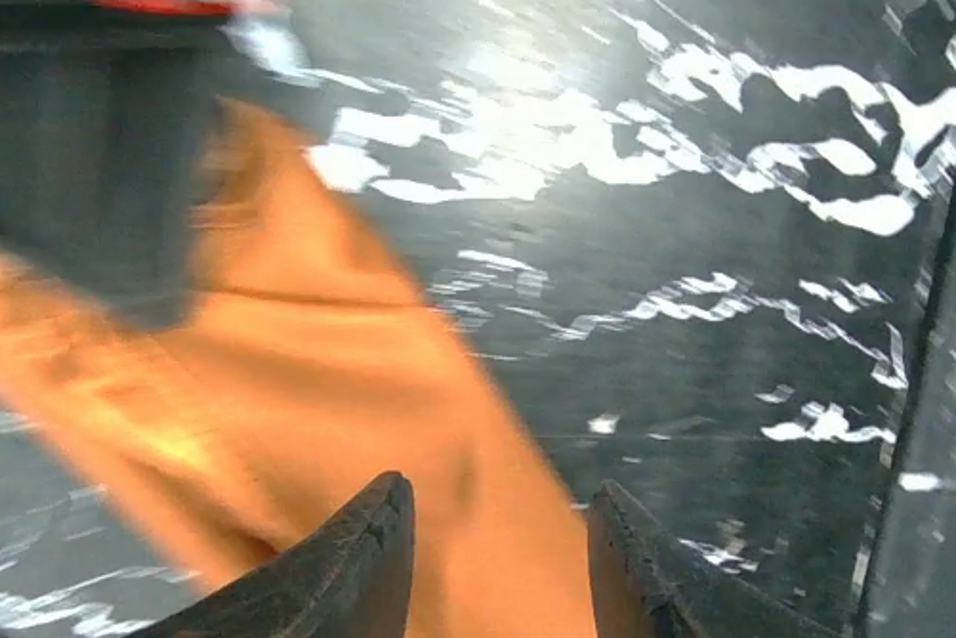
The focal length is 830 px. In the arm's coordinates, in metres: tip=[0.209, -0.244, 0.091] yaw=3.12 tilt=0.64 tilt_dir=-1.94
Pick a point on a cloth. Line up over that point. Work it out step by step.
Cloth: at (235, 417)
Going straight down, the gripper lands at: (433, 387)
Offset right in the picture ≈ -0.049 m
Offset up in the picture ≈ -0.003 m
Picture right, in the arm's axes = (cos(yaw), sin(yaw)) = (cos(3.12), sin(3.12)) = (-1.000, 0.022)
Picture up, in the arm's axes = (-sin(yaw), cos(yaw)) = (-0.022, -1.000)
Move = offset right × picture right + offset up × picture up = -0.049 × (-1.000, 0.022) + (-0.003) × (-0.022, -1.000) = (0.049, 0.002) m
New position = tip + move = (0.209, -0.244) + (0.049, 0.002) = (0.258, -0.242) m
Length of the move = √(0.049² + 0.002²) = 0.049 m
Lined up to begin with (within 0.02 m)? 0.049 ≥ 0.02, so no
